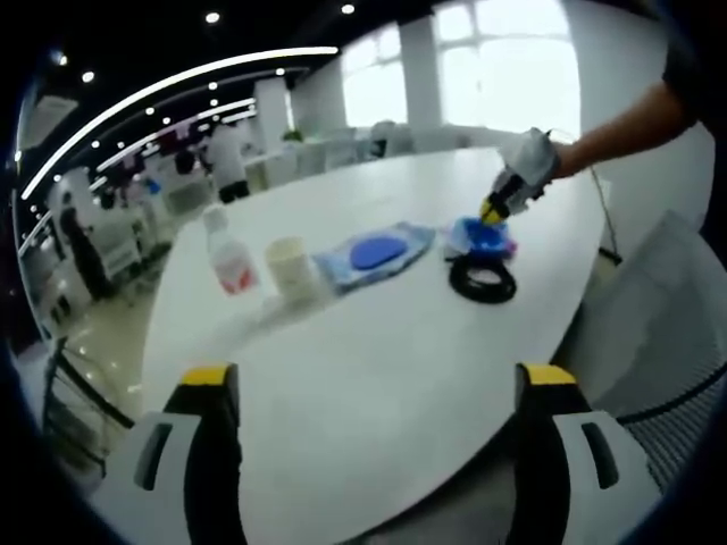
Based on this photo, what's the distance between the spot at (x=461, y=89) and the spot at (x=267, y=349), in centimeters? Roughly is fine.
316
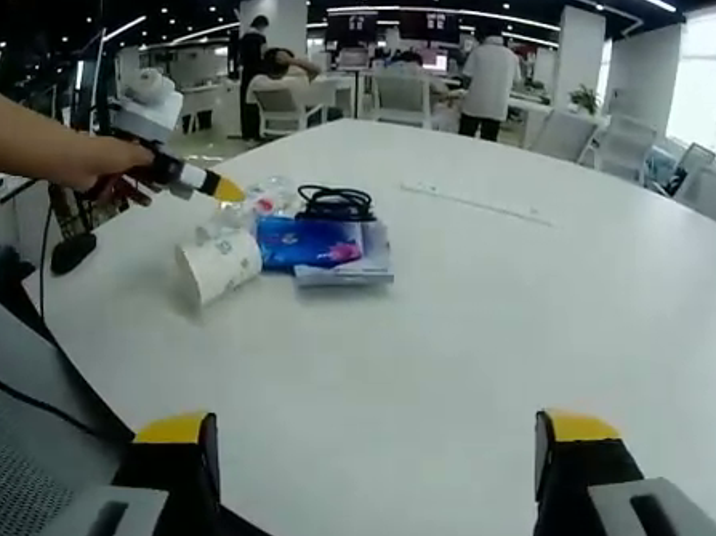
Based on this photo, what's the distance between the spot at (x=193, y=407) and the spot at (x=311, y=88), in centimeters? Roughly is fine.
315
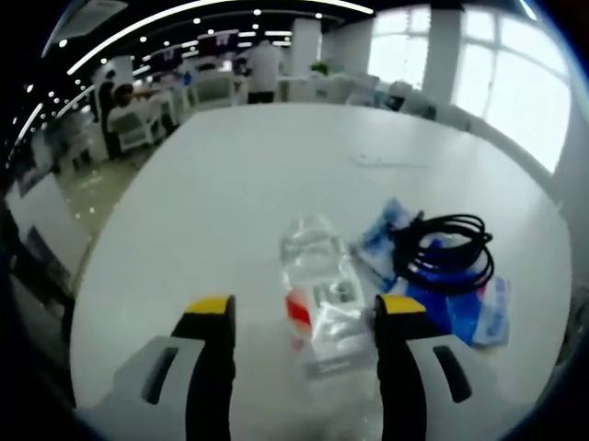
Based on this photo, what's the distance between the spot at (x=294, y=98) and the spot at (x=314, y=133), in centimeters? Roughly is fine.
254
